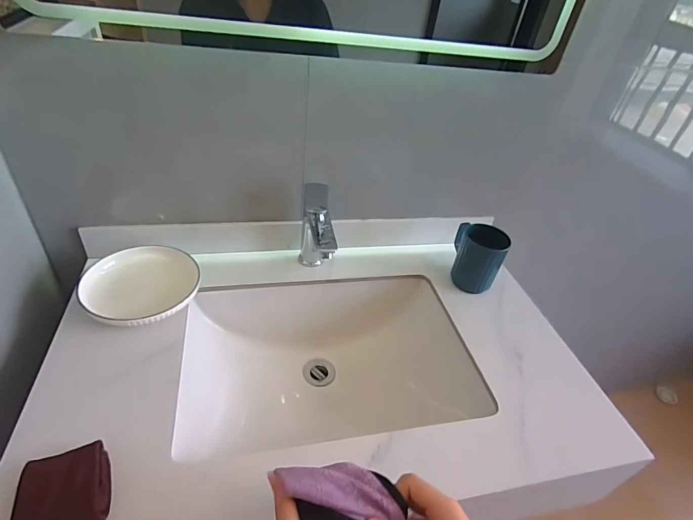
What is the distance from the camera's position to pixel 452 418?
0.604m

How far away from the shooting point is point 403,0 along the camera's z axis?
224.8 centimetres

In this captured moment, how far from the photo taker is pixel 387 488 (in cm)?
36.5

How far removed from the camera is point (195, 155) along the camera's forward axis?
2.605 ft

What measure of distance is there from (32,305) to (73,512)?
1.269ft

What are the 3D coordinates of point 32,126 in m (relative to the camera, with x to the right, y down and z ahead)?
(-0.482, -0.204, 0.612)

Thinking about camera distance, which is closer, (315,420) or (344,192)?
(315,420)

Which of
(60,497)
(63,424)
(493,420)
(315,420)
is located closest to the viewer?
(60,497)

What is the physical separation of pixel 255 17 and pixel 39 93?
0.803 m

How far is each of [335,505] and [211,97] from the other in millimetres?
711

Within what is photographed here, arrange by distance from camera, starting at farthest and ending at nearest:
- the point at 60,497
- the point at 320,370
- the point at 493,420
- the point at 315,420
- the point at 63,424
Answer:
the point at 320,370 > the point at 315,420 > the point at 493,420 > the point at 63,424 > the point at 60,497

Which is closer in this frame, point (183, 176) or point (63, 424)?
point (63, 424)

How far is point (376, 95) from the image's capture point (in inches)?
35.02

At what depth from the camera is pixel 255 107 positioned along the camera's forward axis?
0.788m

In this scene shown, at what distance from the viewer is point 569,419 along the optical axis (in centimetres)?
56.8

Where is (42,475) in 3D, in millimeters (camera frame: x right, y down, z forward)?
(-311, 220, 407)

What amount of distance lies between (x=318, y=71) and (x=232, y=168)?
0.886ft

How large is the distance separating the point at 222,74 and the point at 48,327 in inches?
21.09

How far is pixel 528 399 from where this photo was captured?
0.587 m

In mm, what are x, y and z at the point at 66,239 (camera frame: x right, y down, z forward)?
(-492, -37, 699)

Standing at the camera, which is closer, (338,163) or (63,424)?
(63,424)

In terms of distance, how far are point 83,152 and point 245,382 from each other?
479mm

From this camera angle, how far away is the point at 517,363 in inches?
25.20
